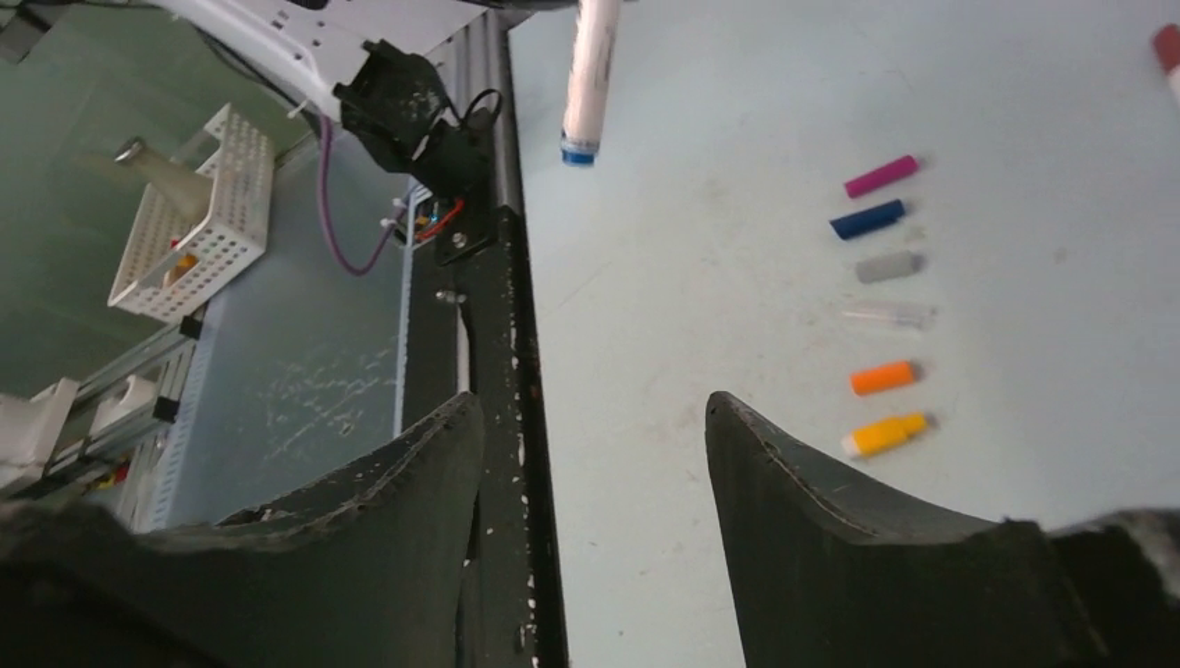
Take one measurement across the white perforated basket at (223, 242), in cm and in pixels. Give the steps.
Real size: about 31.4 cm
Opposite edges: (120, 308), (273, 148)
Size in pixels = sqrt((273 - 120)^2 + (308 - 148)^2) = 221 px
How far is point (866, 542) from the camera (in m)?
0.06
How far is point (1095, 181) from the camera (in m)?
0.31
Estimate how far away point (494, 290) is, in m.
0.52
